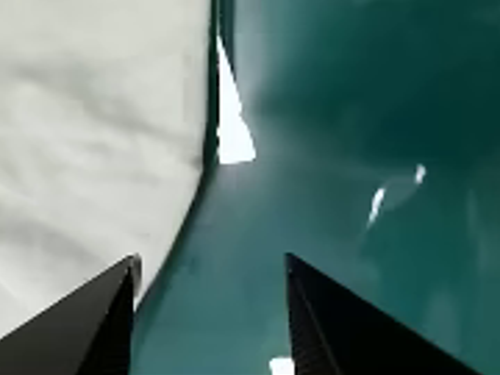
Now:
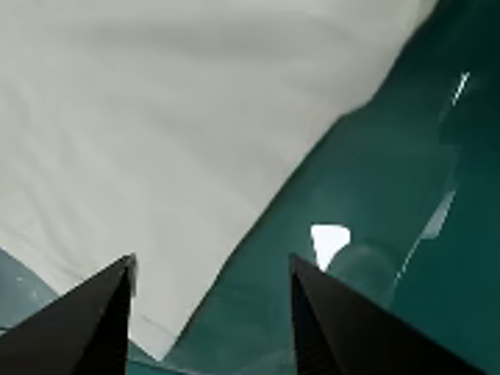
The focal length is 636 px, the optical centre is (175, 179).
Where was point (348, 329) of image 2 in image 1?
on the gripper
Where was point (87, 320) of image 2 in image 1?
on the gripper
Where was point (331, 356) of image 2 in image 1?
on the gripper
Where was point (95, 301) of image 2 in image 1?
on the gripper
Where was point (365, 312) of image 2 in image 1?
on the gripper
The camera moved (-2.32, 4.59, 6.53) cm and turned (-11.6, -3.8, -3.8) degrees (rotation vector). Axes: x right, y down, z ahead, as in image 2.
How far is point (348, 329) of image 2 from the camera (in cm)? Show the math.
Match in image 1: it moves with the camera, so can't triangulate
Depth by eye ~ 12.3 cm
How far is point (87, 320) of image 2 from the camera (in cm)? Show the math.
Match in image 1: it moves with the camera, so can't triangulate
Depth by eye ~ 12.8 cm
